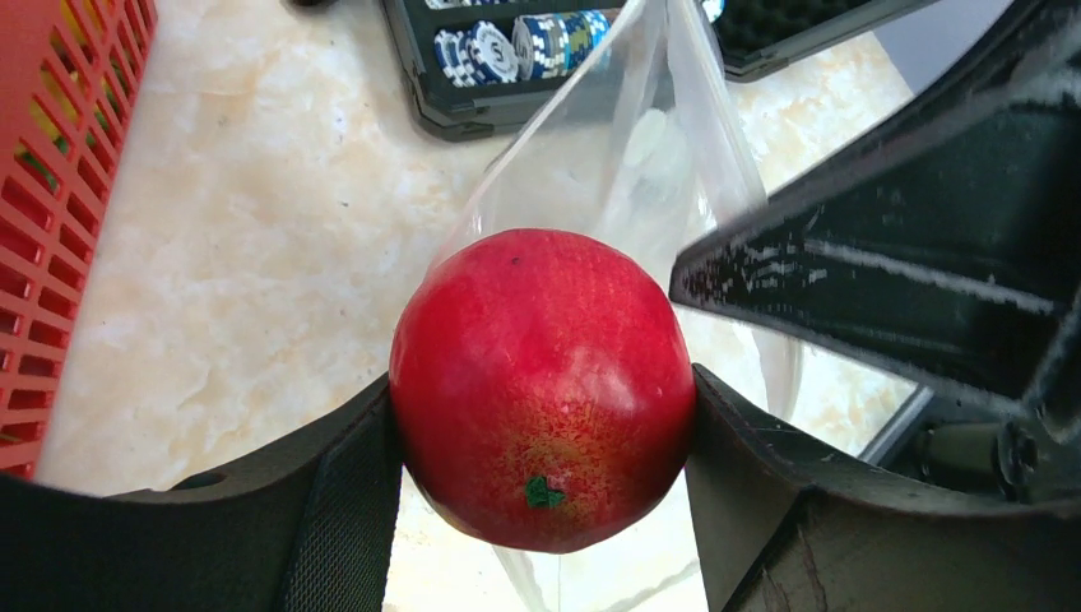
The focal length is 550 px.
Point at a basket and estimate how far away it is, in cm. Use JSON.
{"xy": [73, 41], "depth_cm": 22.4}
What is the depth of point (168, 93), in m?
0.319
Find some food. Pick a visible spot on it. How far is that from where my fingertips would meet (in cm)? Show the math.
Where the fingertips would meet: pixel (549, 378), depth: about 14.9 cm
Food: pixel (542, 379), depth: about 10.5 cm
Ahead = object depth - fingertip depth = 10.5 - 14.9 = -4.4 cm
Right of the fingertips: about -0.1 cm
Down from the fingertips: about -0.5 cm
Distance = sqrt(ahead^2 + right^2 + down^2) = sqrt((-4.4)^2 + (-0.1)^2 + (-0.5)^2) = 4.4 cm
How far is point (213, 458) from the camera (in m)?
0.291
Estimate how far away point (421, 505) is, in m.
0.321
